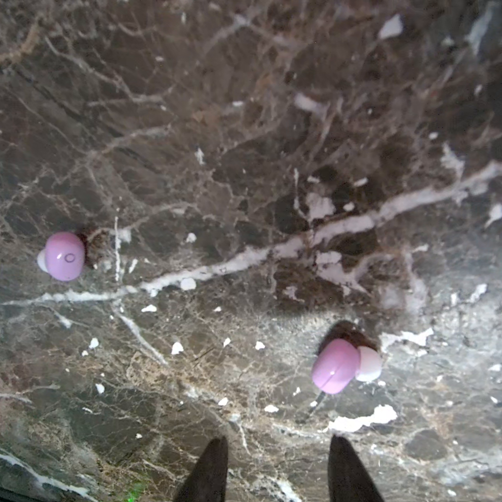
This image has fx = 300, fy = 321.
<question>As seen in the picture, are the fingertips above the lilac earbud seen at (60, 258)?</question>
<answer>no</answer>
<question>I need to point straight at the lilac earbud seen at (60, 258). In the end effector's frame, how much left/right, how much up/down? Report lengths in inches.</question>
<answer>3.7 in to the left, 1.4 in up</answer>
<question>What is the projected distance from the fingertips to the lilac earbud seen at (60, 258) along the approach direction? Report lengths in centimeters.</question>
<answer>roughly 6.6 cm</answer>
